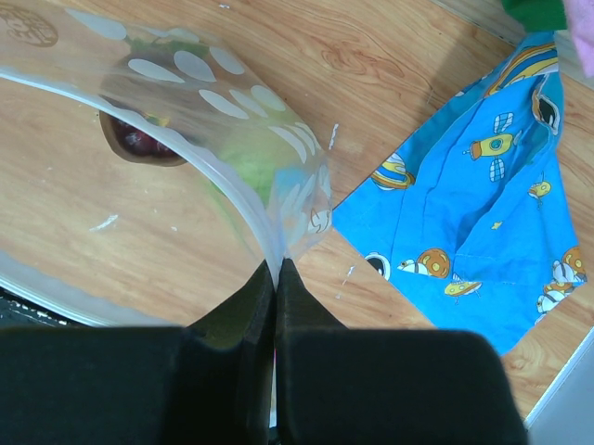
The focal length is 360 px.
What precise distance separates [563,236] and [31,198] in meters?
0.553

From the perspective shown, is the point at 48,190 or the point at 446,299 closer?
the point at 48,190

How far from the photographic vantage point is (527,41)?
25.4cm

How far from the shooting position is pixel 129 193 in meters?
0.362

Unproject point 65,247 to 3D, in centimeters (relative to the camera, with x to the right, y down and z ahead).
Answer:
(-23.8, 2.8, 37.1)

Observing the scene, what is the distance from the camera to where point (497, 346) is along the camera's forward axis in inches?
16.36

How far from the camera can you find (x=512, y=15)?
0.274m

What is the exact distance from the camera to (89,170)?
0.356 meters

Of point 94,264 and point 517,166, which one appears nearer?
point 517,166

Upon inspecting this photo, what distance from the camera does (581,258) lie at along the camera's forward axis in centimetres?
38.8

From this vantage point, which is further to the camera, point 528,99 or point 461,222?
point 461,222

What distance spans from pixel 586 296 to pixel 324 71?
0.389m

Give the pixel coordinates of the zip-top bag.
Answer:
[200, 83]

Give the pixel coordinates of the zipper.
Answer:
(209, 171)

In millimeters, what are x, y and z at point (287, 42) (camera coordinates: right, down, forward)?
(-7, -168, 338)

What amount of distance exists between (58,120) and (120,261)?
0.492 ft

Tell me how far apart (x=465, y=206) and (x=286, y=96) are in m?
0.210

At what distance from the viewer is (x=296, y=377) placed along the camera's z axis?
0.031m

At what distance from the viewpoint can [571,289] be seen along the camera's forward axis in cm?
40.2
